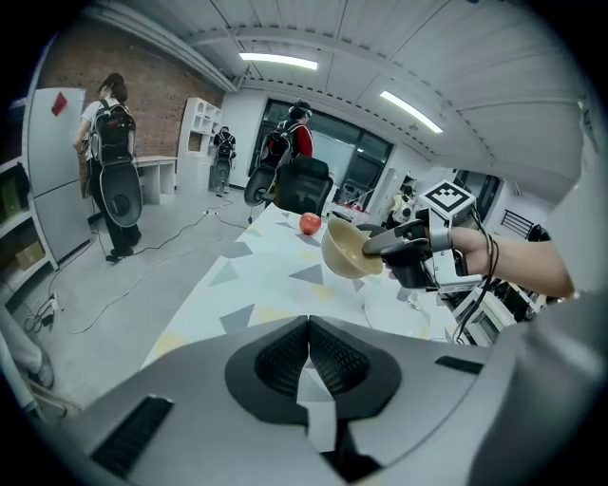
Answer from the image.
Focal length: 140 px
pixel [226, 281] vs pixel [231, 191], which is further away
Pixel [231, 191] is the farther one.
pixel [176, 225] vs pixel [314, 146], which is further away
Pixel [314, 146] is the farther one.
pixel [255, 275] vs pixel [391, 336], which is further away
Pixel [255, 275] is the farther one.
